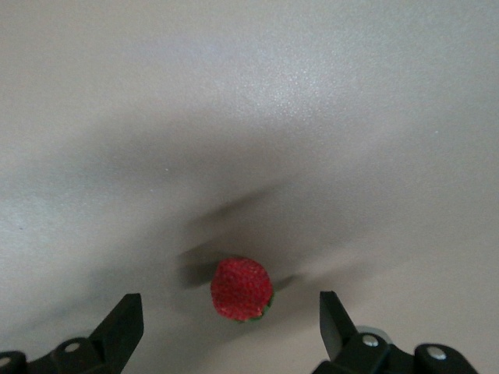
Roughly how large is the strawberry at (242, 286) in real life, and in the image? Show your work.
Physical size ≈ 3.2 cm
Opposite edges: (234, 320), (249, 258)
Size in the image = √((249 − 234)² + (320 − 258)²) = 64 px
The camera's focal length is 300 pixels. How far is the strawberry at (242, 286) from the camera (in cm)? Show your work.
Distance from the camera = focal length × physical size / size in the image = 300 × 3.2 / 64 = 15.0 cm
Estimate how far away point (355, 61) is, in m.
0.14
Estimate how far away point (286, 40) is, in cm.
14.3
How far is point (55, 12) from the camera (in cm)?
13.8
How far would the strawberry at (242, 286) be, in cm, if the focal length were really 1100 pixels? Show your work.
Distance from the camera = focal length × physical size / size in the image = 1100 × 3.2 / 64 = 55.0 cm
